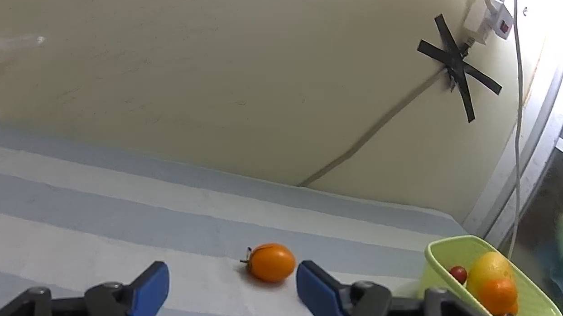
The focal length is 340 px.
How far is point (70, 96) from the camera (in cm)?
35.1
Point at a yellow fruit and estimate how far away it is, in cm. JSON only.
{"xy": [493, 268], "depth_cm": 26.4}
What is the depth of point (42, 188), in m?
0.265
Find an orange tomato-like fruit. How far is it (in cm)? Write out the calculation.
Location: (271, 262)
Edge pixels: (259, 281), (279, 243)
Apparent span = sqrt((279 - 259)**2 + (281 - 243)**2) = 43 px
Actual span ~ 3.2 cm
Distance = focal length * actual span / apparent span = 340 * 3.2 / 43 = 25.3 cm
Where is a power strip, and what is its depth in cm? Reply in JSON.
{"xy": [493, 11], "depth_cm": 31.5}
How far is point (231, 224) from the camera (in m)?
0.316
